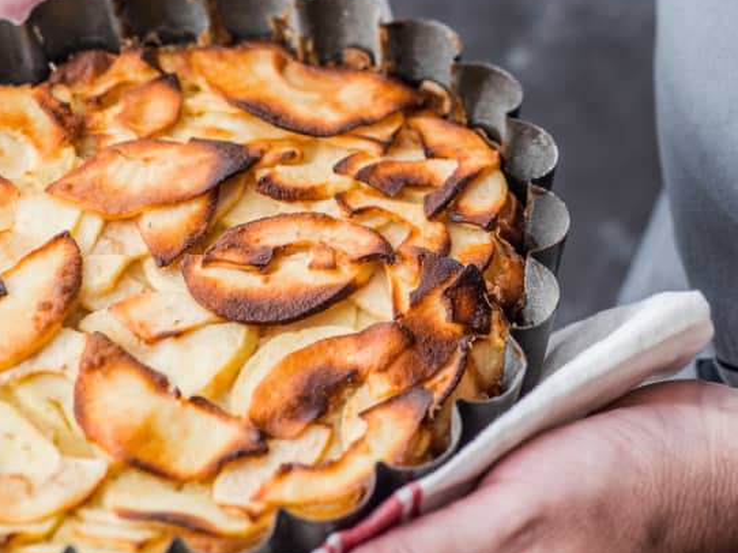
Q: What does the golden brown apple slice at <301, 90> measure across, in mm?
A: 21 mm
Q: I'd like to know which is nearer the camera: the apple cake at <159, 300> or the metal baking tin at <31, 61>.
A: the apple cake
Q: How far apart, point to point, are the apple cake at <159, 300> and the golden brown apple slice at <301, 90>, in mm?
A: 97 mm
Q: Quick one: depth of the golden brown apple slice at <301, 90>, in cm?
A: 57.0 cm
